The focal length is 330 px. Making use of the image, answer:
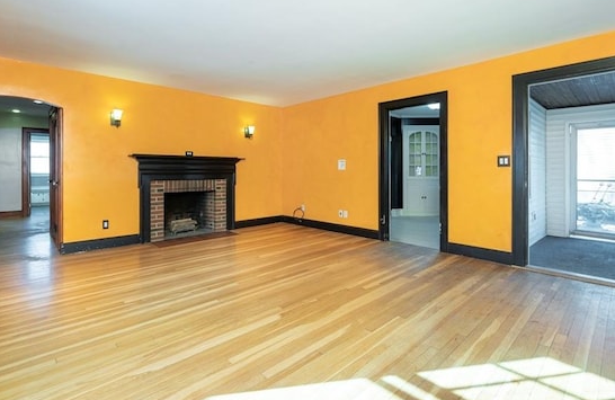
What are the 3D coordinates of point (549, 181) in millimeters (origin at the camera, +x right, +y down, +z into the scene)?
(4489, -337, 5964)

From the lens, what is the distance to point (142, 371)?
1931 millimetres

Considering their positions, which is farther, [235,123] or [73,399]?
[235,123]

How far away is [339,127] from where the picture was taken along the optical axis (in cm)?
600

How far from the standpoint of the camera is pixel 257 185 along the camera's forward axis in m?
6.87

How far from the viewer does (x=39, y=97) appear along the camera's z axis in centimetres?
441

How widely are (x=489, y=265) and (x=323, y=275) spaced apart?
6.75ft

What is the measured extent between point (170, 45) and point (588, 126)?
6.84 meters

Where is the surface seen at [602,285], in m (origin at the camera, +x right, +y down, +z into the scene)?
(2.91, 0.84, 3.18)

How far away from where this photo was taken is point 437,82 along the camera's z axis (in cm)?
456

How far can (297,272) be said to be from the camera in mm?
3747

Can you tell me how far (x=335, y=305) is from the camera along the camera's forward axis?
280cm

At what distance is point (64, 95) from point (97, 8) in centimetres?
234

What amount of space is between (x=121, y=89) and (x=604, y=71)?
610cm

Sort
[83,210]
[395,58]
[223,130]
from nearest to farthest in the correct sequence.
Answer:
1. [395,58]
2. [83,210]
3. [223,130]

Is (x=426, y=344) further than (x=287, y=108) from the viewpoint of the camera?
No

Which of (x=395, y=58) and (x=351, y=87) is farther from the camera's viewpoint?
(x=351, y=87)

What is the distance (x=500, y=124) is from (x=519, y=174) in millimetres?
656

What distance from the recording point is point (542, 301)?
9.28ft

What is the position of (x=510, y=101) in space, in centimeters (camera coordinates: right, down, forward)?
(244, -118, 385)

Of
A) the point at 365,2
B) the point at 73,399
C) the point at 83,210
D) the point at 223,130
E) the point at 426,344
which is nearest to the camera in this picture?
the point at 73,399

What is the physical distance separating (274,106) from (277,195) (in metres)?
1.91

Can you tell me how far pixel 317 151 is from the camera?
645 cm
